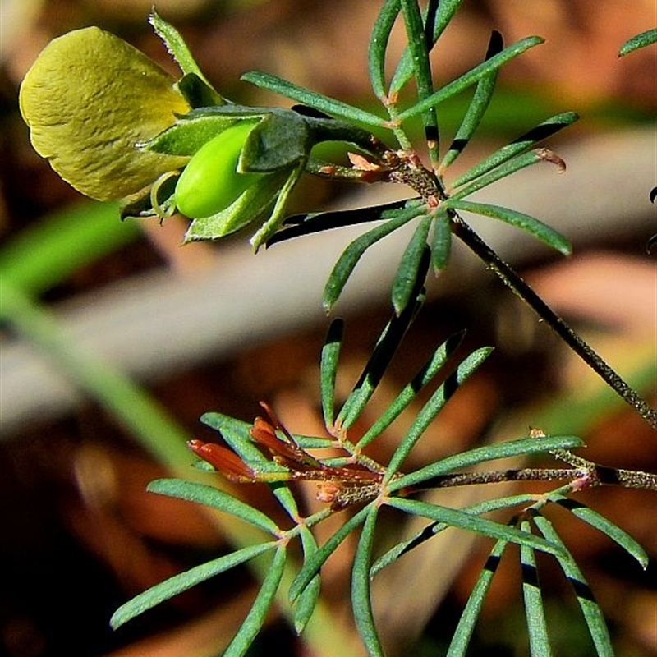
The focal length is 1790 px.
real length of the narrow green leaf seen at (485,456)	0.4 in
the yellow flower petal seen at (99,112) depth (from camera)	3.6 in
